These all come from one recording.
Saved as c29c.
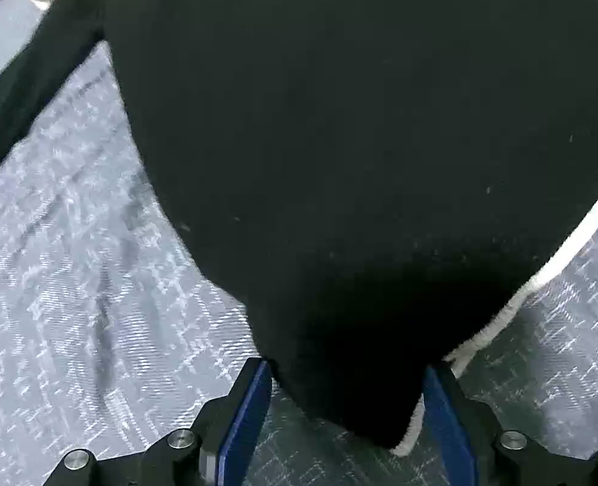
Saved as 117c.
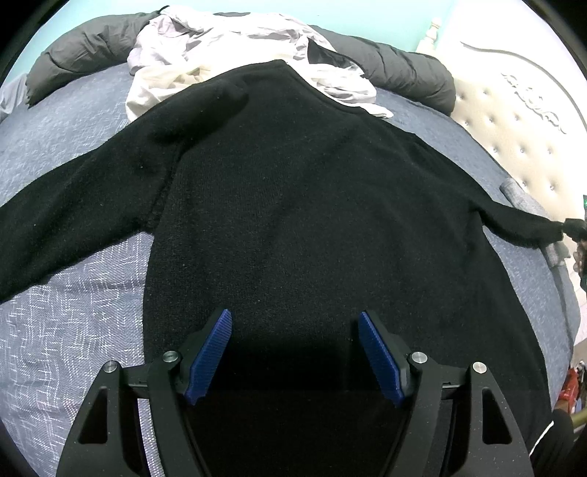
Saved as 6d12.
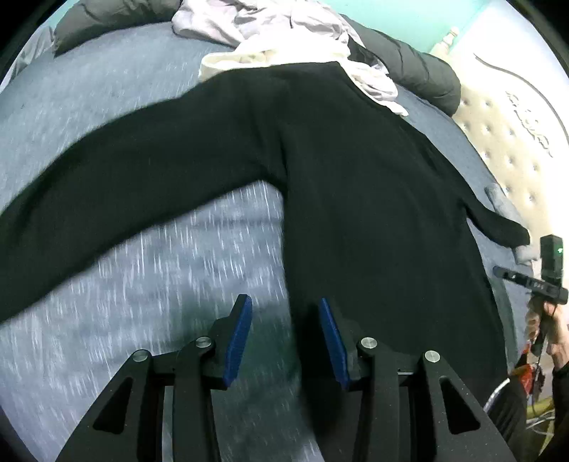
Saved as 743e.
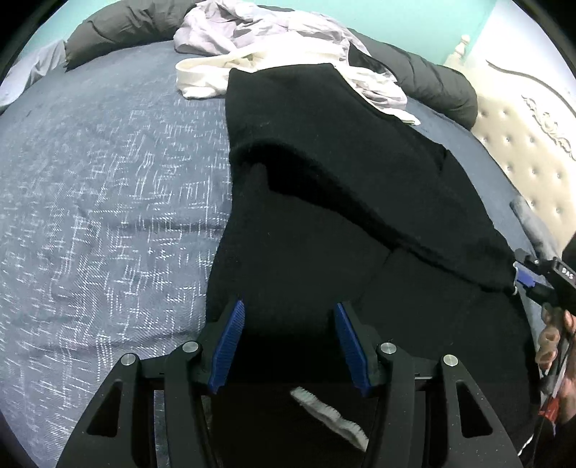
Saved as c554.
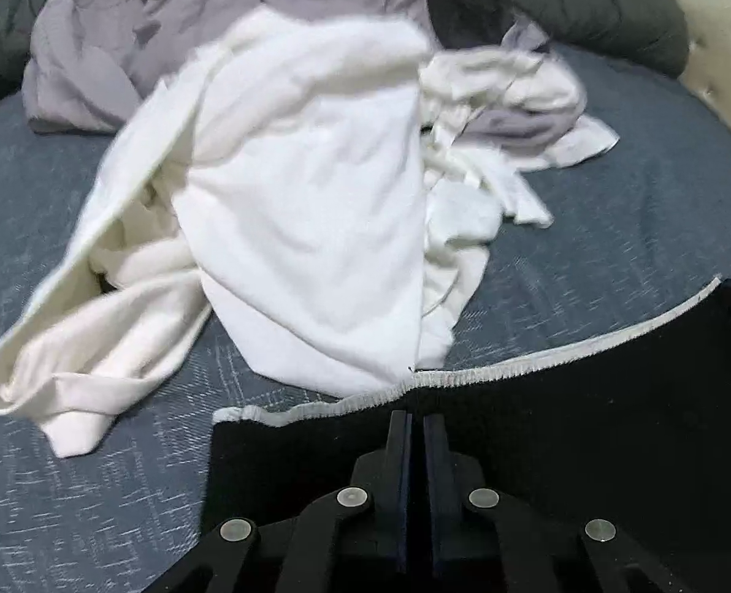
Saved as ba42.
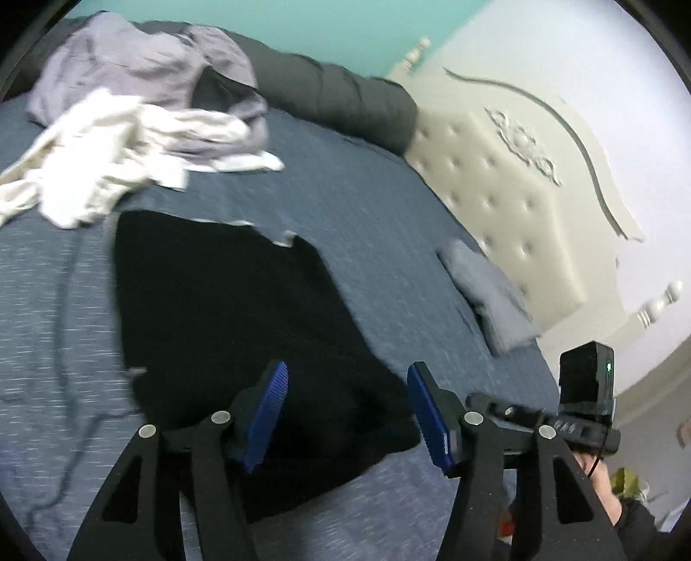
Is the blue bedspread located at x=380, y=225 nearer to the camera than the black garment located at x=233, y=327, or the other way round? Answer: Of the black garment located at x=233, y=327 and the blue bedspread located at x=380, y=225, the one in front from the camera's view is the black garment.
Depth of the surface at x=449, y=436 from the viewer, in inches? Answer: The distance between the lens and the surface at x=449, y=436 is 3in.
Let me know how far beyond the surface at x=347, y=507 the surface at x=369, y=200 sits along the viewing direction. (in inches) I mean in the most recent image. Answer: The front-to-back separation from the surface at x=347, y=507 back to the surface at x=369, y=200 is 16in.
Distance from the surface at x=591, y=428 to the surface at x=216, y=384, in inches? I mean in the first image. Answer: The 3D distance between the surface at x=216, y=384 and the surface at x=591, y=428 comes to 7in.
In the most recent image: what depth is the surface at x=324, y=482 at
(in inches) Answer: The depth of the surface at x=324, y=482 is 8in.
